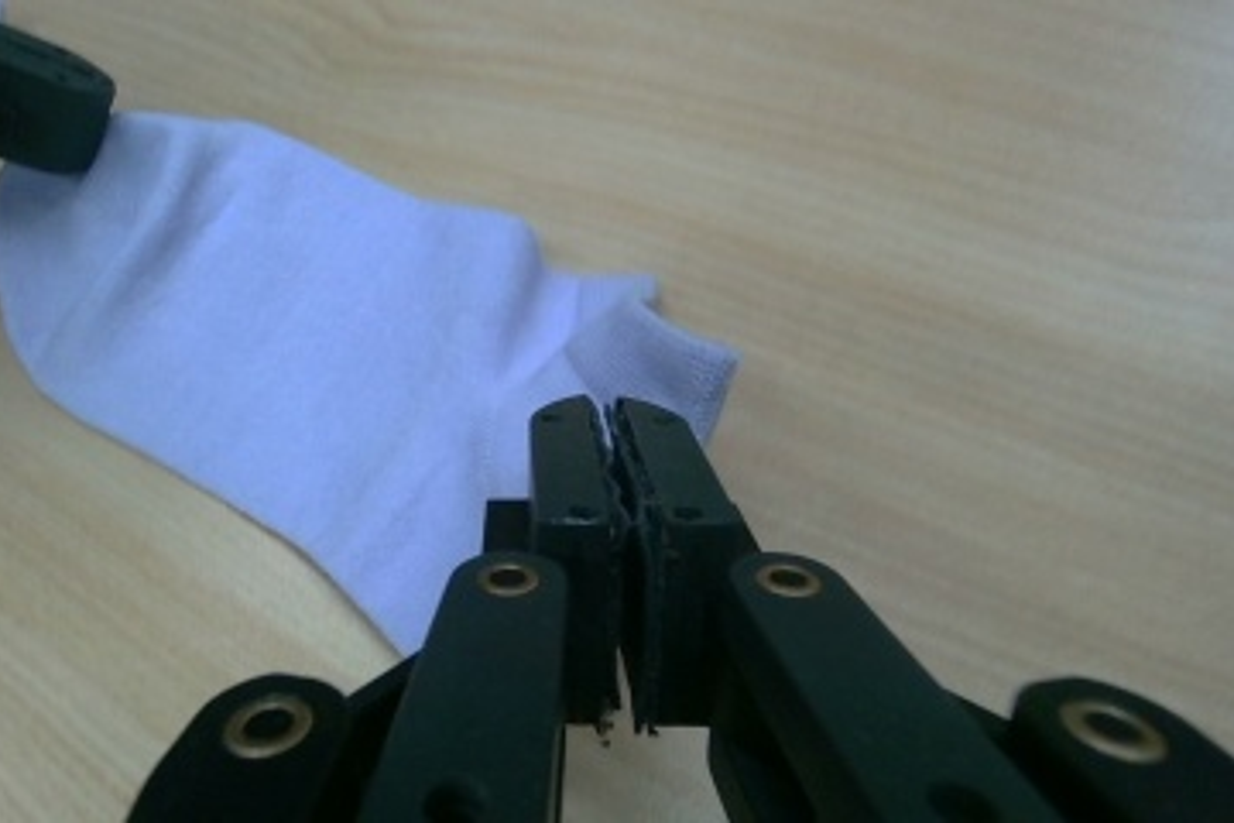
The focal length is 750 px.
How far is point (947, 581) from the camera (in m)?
0.13
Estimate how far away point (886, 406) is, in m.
0.15
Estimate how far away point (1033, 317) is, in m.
0.16
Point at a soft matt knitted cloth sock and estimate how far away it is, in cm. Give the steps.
Position in the image: (313, 330)
Edges: (219, 492), (427, 203)
Size in the image = sqrt((427 - 219)^2 + (492 - 203)^2) = 356 px
True size ≈ 8.3 cm
Depth = focal length * true size / size in the image = 750 * 8.3 / 356 = 17.5 cm
